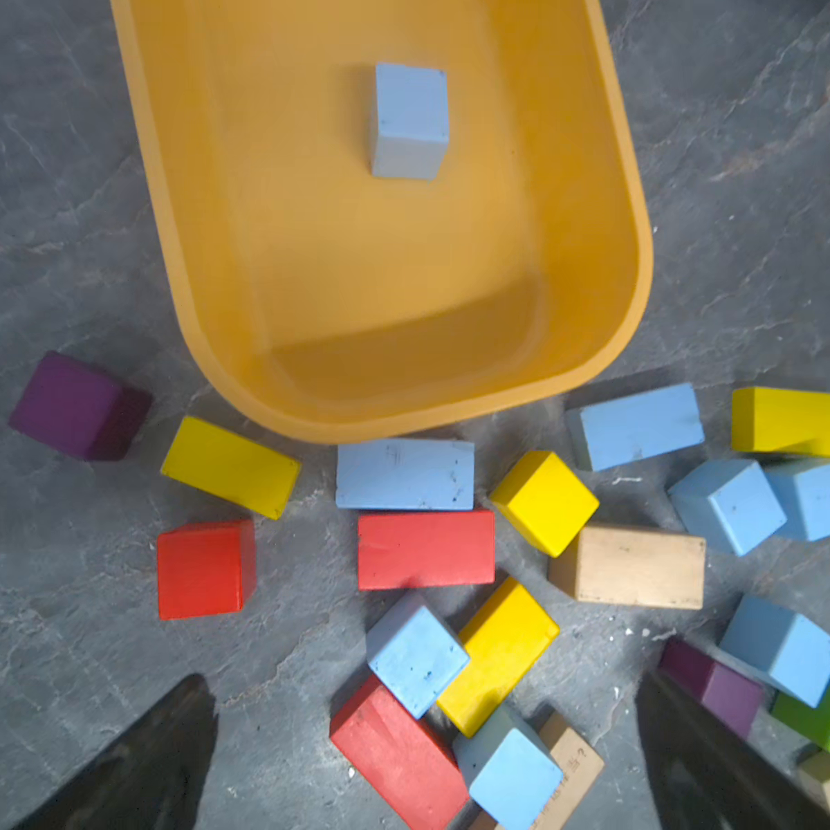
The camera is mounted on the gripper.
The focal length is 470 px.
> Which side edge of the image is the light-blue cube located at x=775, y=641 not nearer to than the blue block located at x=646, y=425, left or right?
left
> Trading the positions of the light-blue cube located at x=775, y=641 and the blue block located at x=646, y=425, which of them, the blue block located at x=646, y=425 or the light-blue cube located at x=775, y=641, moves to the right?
the blue block
